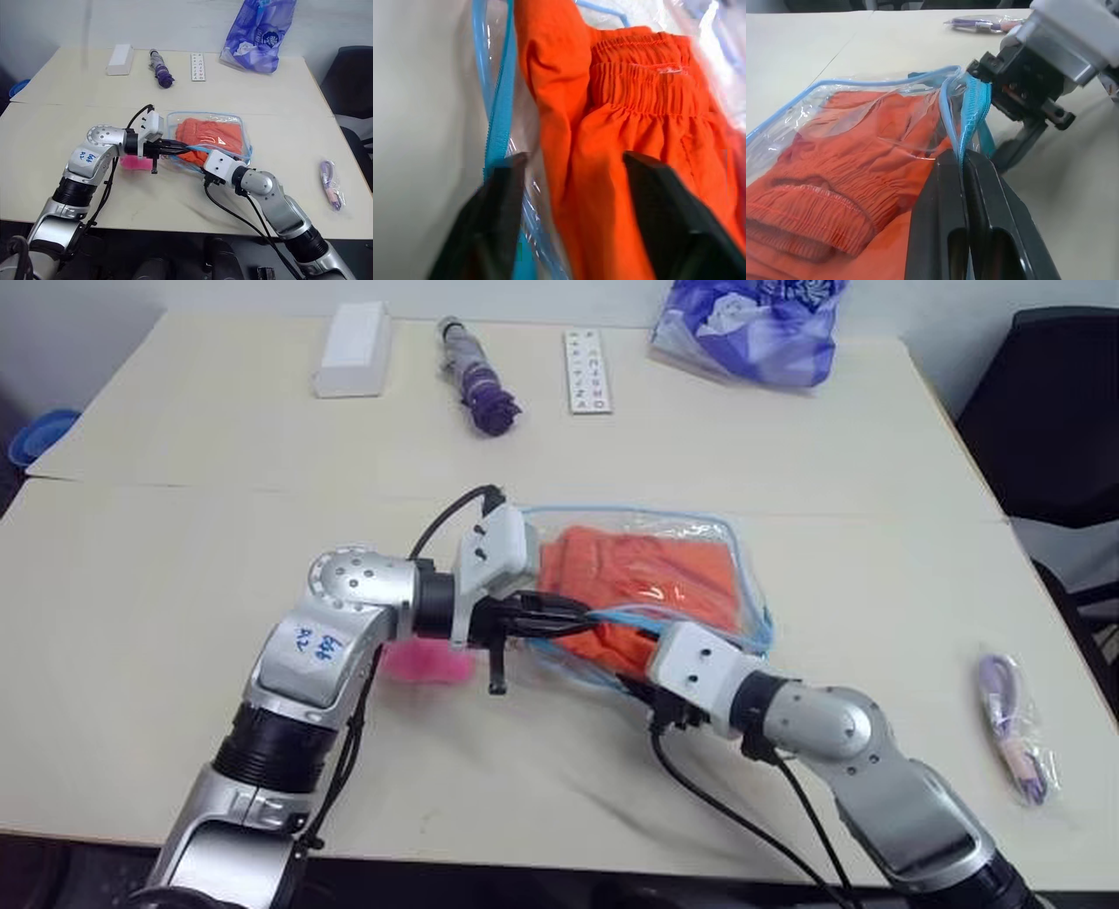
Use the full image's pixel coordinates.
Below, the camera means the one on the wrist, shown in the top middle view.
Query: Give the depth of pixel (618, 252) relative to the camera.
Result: 0.089 m
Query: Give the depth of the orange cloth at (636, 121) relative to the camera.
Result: 0.137 m
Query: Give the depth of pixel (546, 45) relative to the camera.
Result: 0.108 m
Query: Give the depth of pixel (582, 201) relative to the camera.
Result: 0.103 m
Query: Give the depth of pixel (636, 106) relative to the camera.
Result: 0.140 m
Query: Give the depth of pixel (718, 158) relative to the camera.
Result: 0.160 m
